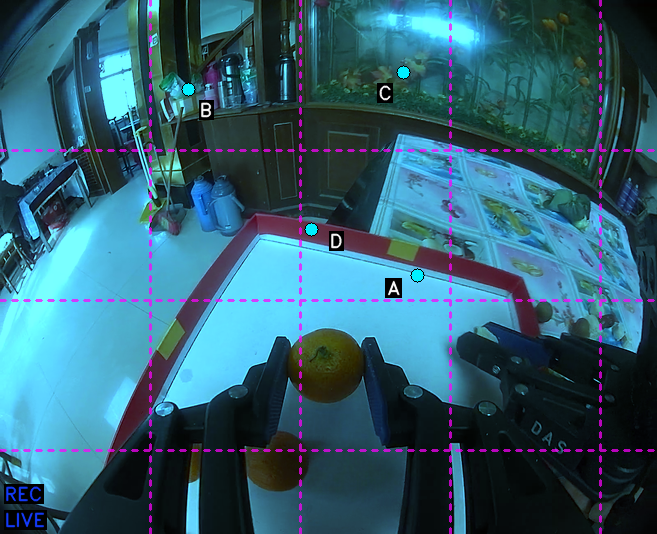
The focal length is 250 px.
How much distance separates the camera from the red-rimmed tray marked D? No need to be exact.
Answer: Looks like 0.22m.
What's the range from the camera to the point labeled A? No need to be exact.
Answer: Its depth is about 0.21m.
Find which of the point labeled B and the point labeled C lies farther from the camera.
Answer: The point labeled B.
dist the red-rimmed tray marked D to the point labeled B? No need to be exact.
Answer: Around 1.75m, point to point.
